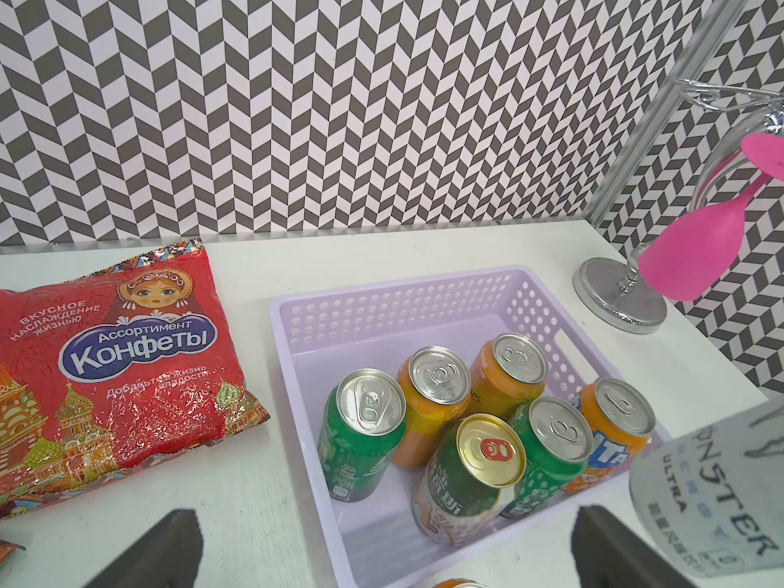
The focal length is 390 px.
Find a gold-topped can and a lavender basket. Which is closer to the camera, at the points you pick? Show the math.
Gold-topped can: at (475, 467), depth ≈ 29.1 cm
Lavender basket: at (347, 330), depth ≈ 47.0 cm
Depths: 29.1 < 47.0
Closer to the camera: gold-topped can
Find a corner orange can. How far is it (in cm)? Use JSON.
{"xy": [615, 407], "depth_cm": 34.8}
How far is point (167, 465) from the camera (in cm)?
34.7
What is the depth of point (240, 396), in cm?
36.2
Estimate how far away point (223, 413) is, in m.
0.350
